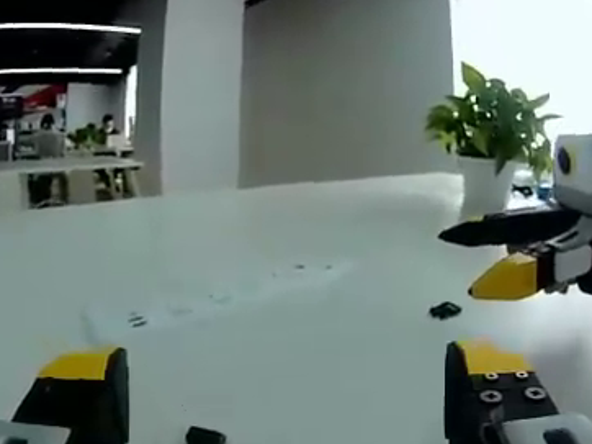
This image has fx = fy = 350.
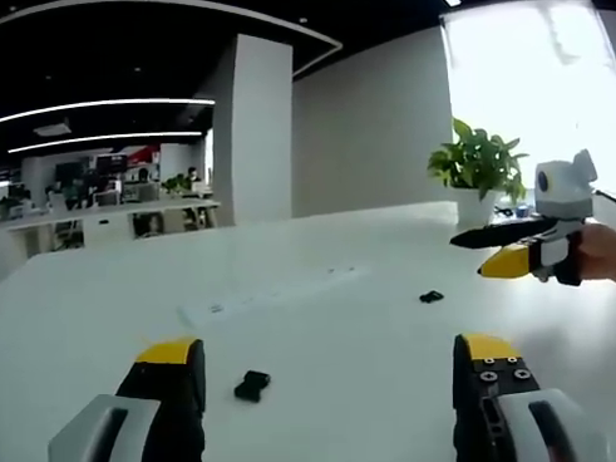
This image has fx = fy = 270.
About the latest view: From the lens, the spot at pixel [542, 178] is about 22 centimeters away.
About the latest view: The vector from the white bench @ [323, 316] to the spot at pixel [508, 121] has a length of 236 centimeters.
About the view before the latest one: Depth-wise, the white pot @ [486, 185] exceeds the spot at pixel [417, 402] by 57 centimeters.
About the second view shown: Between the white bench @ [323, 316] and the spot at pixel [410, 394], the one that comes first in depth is the spot at pixel [410, 394].
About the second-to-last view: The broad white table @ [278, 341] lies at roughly 26 centimeters from the camera.
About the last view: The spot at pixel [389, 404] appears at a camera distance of 15 centimeters.
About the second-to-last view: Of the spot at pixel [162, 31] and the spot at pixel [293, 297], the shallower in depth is the spot at pixel [293, 297].
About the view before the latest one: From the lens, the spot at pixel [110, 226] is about 53 centimeters away.
